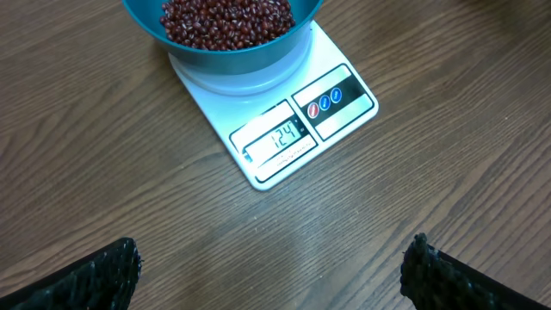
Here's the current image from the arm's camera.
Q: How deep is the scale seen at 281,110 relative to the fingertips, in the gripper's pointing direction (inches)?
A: 7.6 inches
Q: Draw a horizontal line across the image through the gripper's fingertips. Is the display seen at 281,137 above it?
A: yes
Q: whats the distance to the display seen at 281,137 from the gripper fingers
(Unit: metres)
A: 0.180 metres
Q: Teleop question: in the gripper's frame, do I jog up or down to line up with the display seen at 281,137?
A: down
